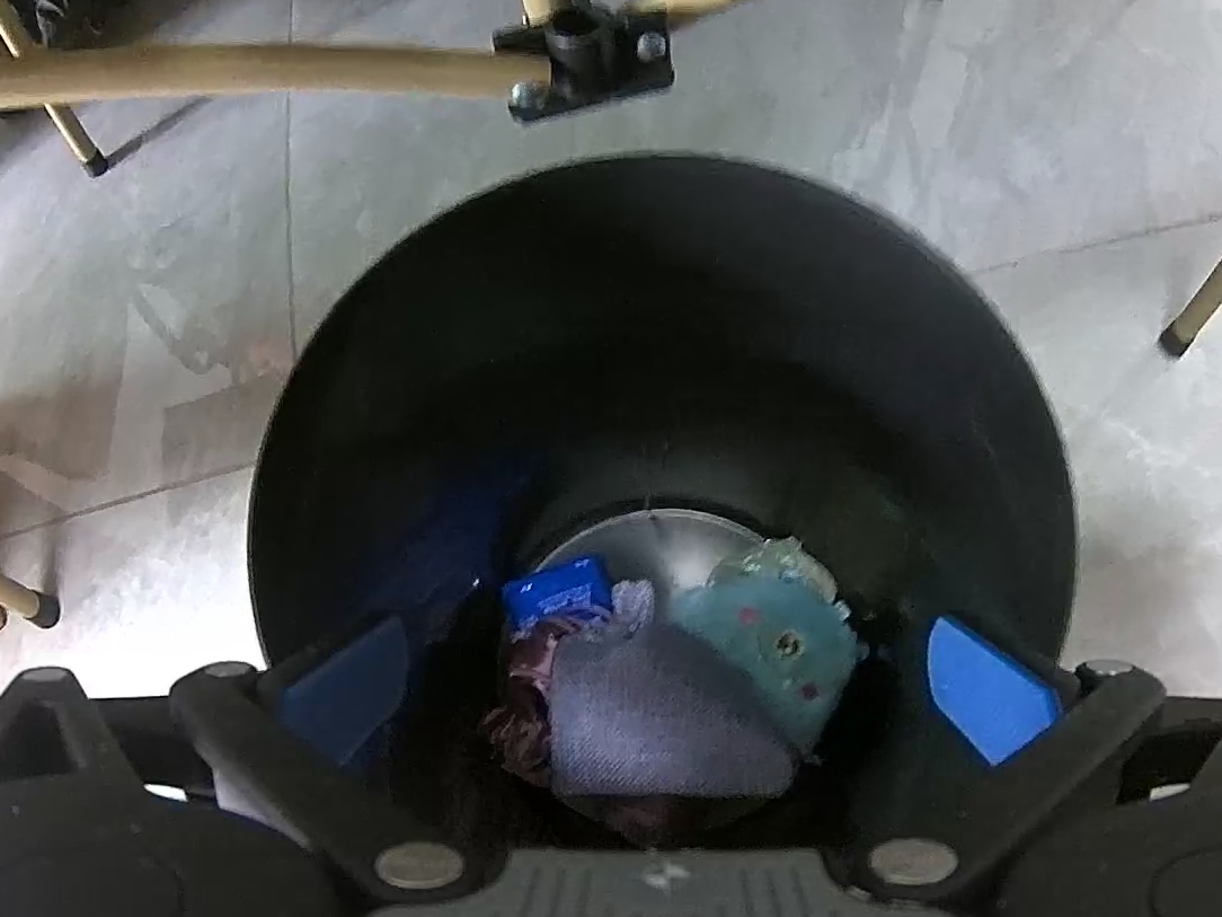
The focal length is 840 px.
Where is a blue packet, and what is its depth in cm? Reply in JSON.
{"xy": [565, 587], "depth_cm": 44.4}
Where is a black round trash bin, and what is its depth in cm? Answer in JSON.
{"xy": [609, 337], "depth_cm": 32.9}
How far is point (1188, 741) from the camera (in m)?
0.080
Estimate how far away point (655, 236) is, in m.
0.282
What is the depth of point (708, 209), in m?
0.271
